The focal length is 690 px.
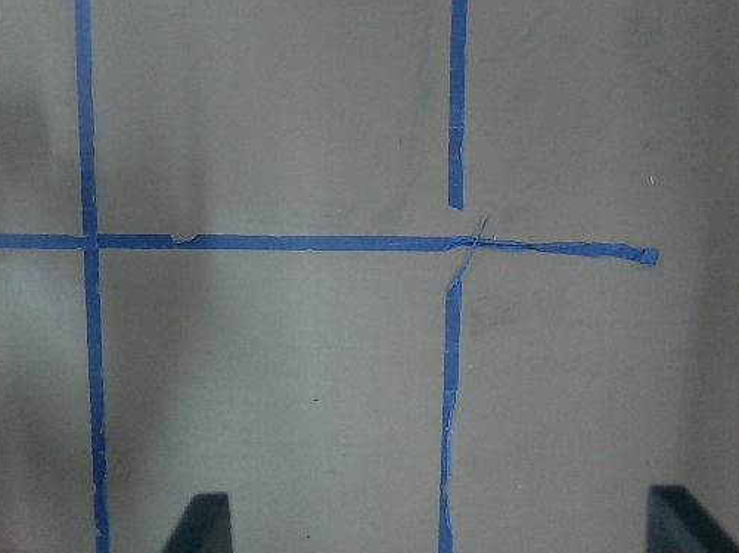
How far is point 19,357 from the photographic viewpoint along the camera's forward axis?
1.560 feet

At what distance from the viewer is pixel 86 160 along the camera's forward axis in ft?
1.48

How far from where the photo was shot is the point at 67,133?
1.474 feet

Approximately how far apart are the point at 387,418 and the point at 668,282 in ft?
0.69

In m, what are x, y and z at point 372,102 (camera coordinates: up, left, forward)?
(0.113, -0.002, 0.440)

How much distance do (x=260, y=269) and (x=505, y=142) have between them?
0.18 meters

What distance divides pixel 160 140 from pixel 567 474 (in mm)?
357

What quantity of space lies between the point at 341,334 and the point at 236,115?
0.16 m

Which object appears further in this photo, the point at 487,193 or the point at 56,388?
the point at 56,388

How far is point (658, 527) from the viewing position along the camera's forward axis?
0.14 m

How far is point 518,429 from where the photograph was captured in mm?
474

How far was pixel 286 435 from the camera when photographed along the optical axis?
1.573 ft

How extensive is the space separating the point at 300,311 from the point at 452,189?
0.13 meters

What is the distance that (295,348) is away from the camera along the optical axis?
46.9cm

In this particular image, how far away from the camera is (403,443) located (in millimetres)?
478

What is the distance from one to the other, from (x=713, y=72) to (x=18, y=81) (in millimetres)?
448

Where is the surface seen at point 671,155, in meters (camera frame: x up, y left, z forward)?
(0.079, -0.197, 0.440)

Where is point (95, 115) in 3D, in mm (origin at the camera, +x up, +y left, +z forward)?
(105, 179, 447)

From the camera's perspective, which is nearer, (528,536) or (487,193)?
(487,193)

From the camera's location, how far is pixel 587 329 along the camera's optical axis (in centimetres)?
46.1

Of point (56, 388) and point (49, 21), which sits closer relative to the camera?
point (49, 21)
